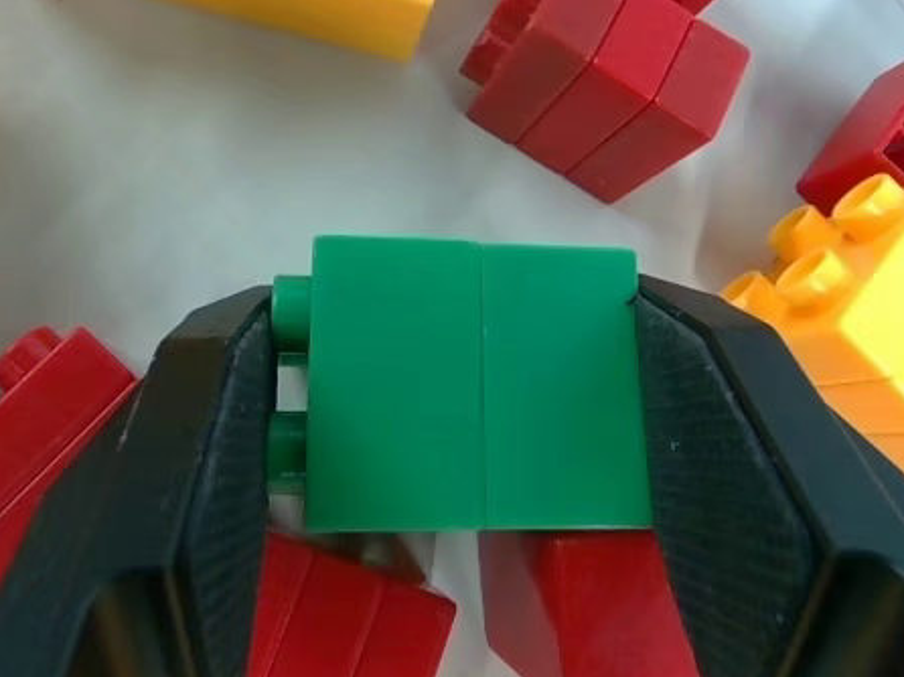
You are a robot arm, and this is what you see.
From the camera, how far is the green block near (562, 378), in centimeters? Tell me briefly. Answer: From the lens, the green block near (562, 378) is about 9.3 cm away.
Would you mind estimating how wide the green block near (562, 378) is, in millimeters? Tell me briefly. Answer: The breadth of the green block near (562, 378) is about 18 mm.
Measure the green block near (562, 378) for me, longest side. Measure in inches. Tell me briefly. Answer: The length of the green block near (562, 378) is about 1.3 in.
